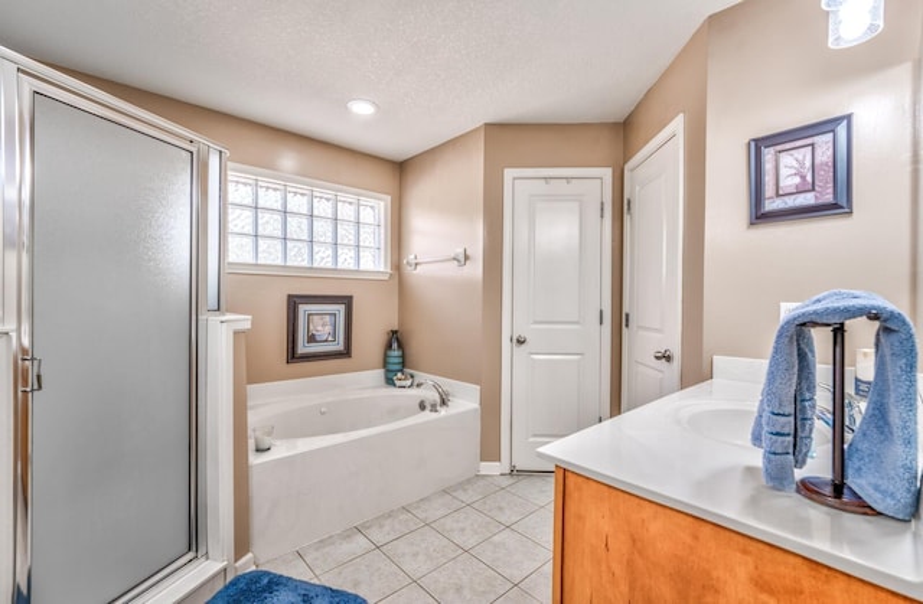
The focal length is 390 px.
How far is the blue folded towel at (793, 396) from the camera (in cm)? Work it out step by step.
Edges: (874, 293), (874, 510)
Physical size: about 33.2 cm
Size in the image = 510 - 293 = 217 px
Distance from the camera = focal length * physical size / size in the image = 390 * 33.2 / 217 = 59.7 cm
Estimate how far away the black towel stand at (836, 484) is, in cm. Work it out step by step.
Edges: (807, 322), (840, 510)
Physical size: about 30.7 cm
Size in the image = sqrt((840 - 807)^2 + (510 - 322)^2) = 191 px
Distance from the camera = focal length * physical size / size in the image = 390 * 30.7 / 191 = 62.7 cm
